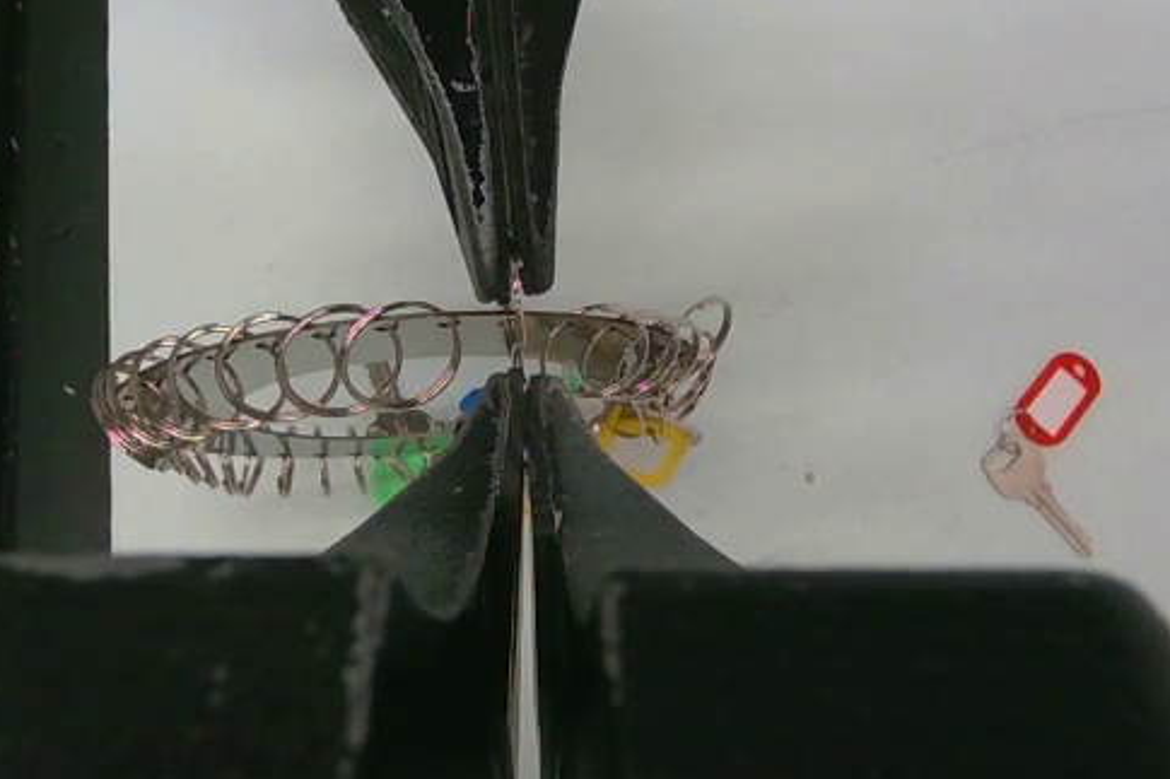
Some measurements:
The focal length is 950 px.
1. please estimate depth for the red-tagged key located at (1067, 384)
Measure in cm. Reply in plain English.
The red-tagged key located at (1067, 384) appears at a camera distance of 38.5 centimeters.
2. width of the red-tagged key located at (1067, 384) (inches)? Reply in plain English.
The physical width of the red-tagged key located at (1067, 384) comes out to 0.9 inches.
